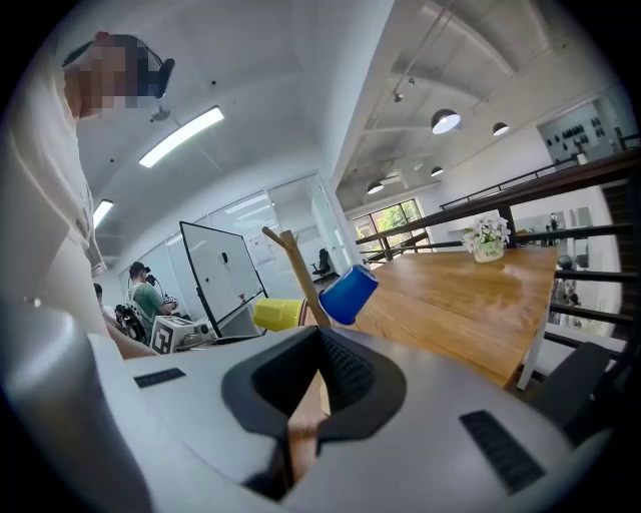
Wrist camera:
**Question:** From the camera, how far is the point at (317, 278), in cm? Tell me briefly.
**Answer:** Approximately 542 cm.

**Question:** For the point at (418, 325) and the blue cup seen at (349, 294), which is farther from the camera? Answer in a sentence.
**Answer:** I think the point at (418, 325).

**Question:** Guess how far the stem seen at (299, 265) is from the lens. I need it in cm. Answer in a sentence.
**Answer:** Its depth is about 23 cm.

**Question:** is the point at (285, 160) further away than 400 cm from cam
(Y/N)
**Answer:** N

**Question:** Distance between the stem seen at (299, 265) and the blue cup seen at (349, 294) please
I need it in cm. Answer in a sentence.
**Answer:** I'd say 8 cm.

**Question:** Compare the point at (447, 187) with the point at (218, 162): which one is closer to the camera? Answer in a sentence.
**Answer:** The point at (218, 162) sits closer.

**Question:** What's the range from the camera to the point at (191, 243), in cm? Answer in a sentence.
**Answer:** The camera is 106 cm from the point at (191, 243).

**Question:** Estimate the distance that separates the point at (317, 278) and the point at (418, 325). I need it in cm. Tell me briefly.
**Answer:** Estimated: 513 cm.

